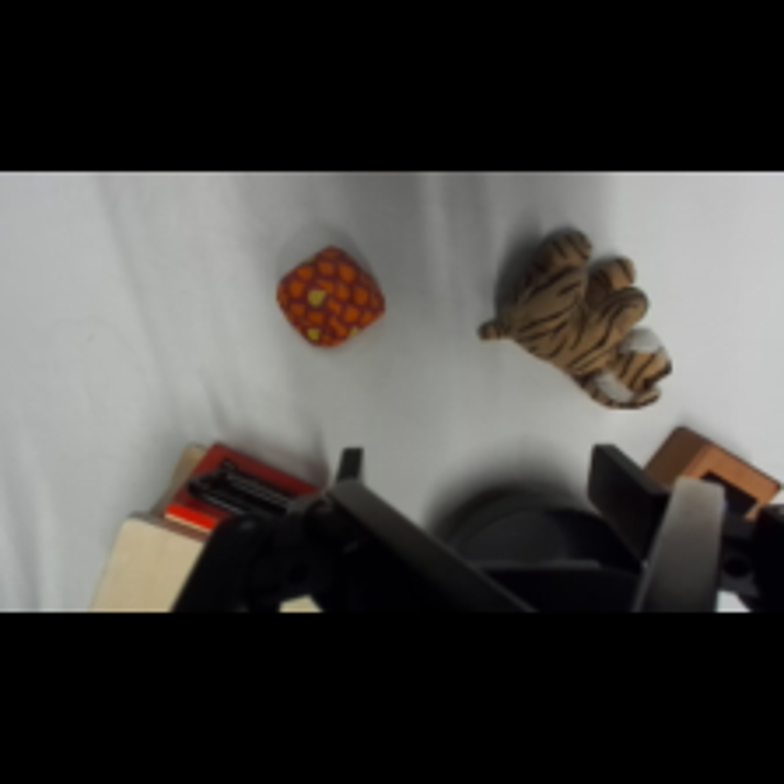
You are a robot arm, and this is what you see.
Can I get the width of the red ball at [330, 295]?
2.4 inches.
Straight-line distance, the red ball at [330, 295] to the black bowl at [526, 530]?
10.9 inches.
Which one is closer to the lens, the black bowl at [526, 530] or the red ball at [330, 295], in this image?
The red ball.
